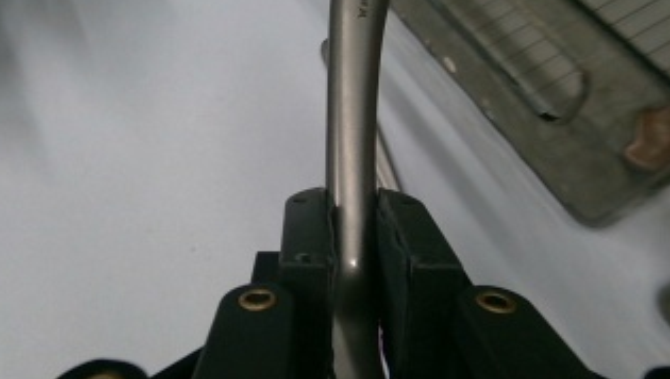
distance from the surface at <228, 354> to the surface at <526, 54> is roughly 20.2 cm
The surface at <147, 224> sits 19.6 cm from the camera.
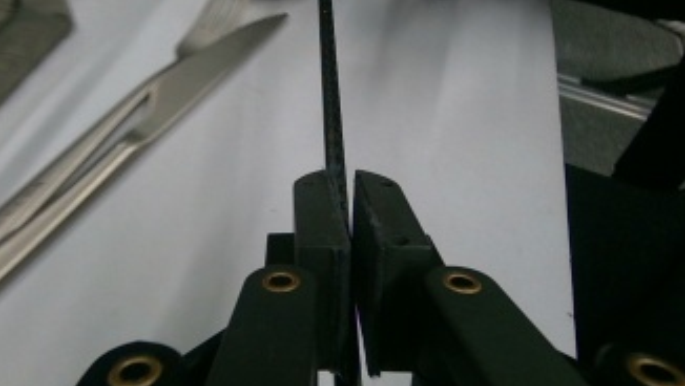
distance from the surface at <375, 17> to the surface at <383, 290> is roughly 23.8 cm
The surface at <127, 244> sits 17.6 cm from the camera.
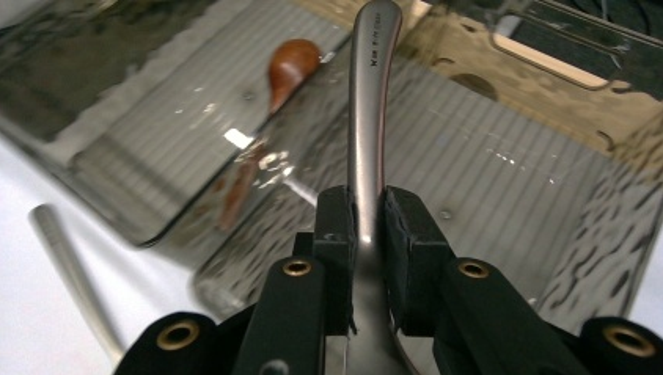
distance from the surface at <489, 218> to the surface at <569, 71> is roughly 12.0 cm
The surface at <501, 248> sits 22.2 cm from the camera.
